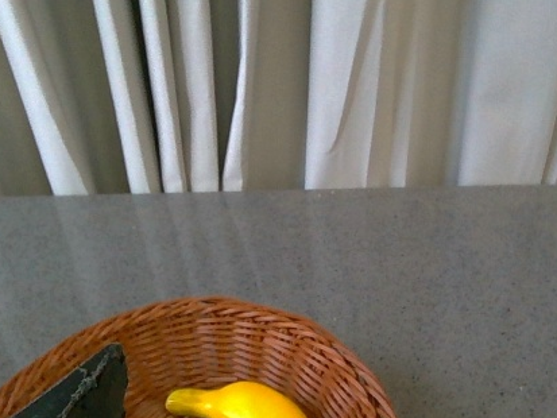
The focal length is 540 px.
Which is closest to the camera between the spot at (461, 407) and the spot at (544, 240)?
=> The spot at (461, 407)
Which has more distance from the camera: the spot at (363, 279) or the spot at (495, 120)?
=> The spot at (495, 120)
Distance from camera: which is greater, the spot at (269, 335) or the spot at (173, 295)?
=> The spot at (173, 295)
Tell me the distance between the spot at (173, 295) and the spot at (352, 389). A rough figure will do.
=> 24 centimeters
The spot at (495, 120) to the spot at (269, 335), how far? A rough figure will do.
=> 39 centimeters
